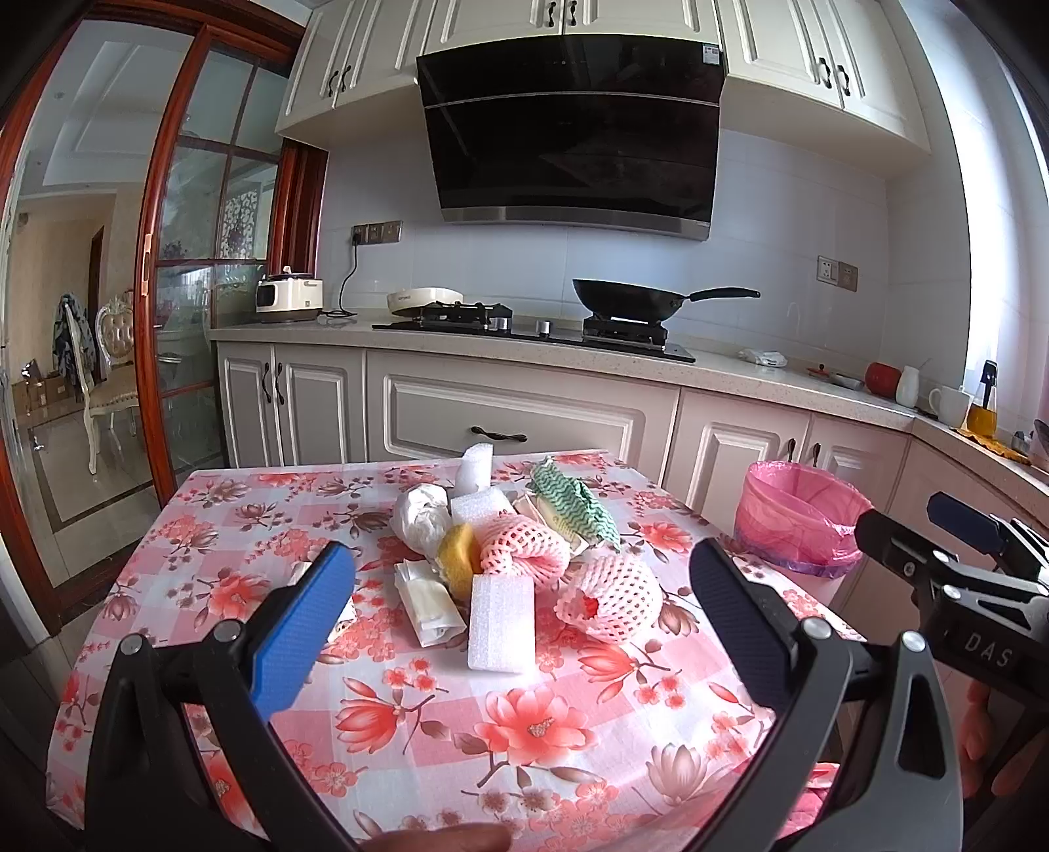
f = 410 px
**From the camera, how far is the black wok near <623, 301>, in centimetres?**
93.0 cm.

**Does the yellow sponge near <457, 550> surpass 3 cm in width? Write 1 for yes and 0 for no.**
1

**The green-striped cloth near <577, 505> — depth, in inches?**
17.3 in.

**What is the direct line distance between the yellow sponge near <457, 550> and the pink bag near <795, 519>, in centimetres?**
42.4 cm.

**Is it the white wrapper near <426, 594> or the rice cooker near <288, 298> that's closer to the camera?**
The white wrapper.

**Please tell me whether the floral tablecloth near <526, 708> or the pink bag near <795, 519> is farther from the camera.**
The pink bag.

